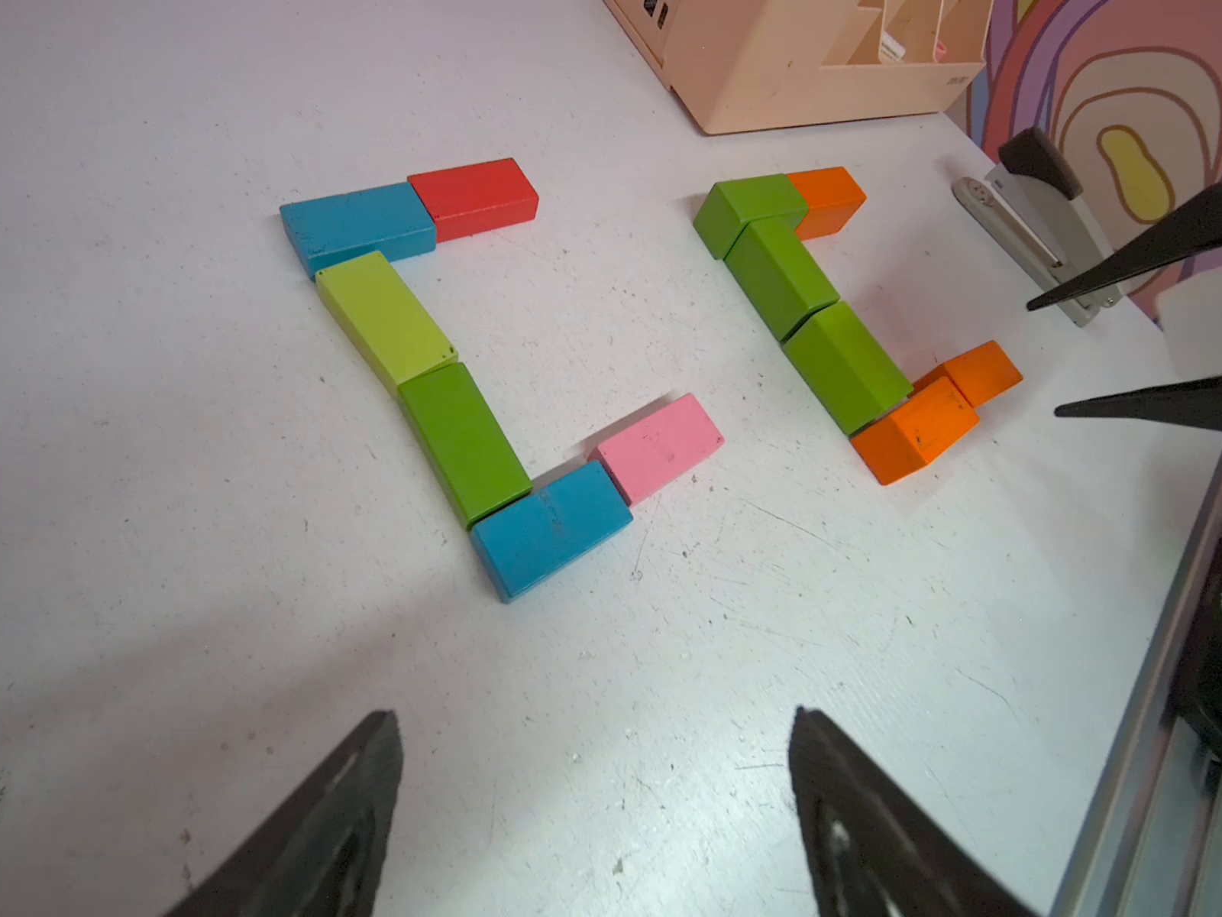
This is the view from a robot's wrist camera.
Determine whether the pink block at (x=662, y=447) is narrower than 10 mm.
Nope
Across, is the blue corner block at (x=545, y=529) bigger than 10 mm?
Yep
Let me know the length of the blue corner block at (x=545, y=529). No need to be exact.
60 mm
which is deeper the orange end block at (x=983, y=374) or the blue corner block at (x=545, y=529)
The orange end block
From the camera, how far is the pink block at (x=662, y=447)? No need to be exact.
229 mm
